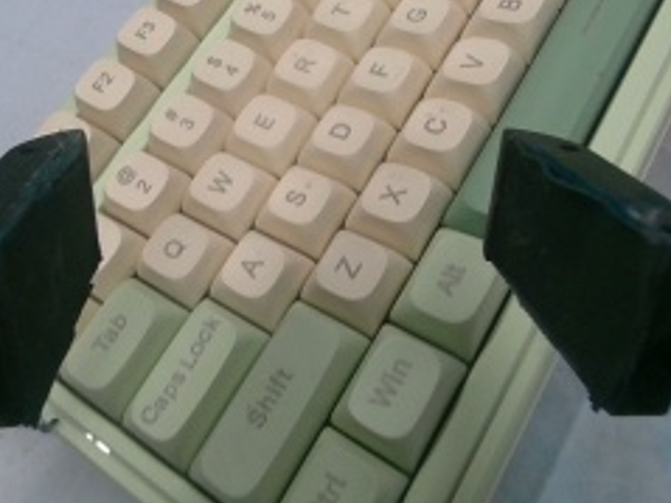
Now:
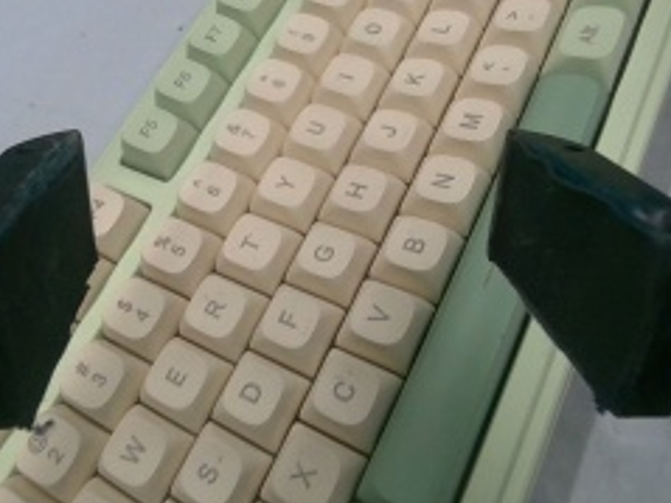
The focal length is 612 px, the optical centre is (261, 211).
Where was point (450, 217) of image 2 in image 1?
out of view
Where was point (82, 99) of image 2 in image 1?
out of view
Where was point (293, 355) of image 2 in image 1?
[383, 100]
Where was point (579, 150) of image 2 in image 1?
on the gripper
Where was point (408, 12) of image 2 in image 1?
out of view
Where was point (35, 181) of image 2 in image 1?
on the gripper
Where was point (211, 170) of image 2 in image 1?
out of view
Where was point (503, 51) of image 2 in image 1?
out of view
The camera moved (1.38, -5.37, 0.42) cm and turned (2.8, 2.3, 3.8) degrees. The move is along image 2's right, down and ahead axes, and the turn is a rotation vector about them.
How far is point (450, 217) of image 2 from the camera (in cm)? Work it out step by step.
Match in image 1: out of view, so can't triangulate
Estimated depth ≈ 14.7 cm
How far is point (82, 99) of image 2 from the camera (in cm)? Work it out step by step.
Match in image 1: out of view, so can't triangulate
Estimated depth ≈ 25.6 cm
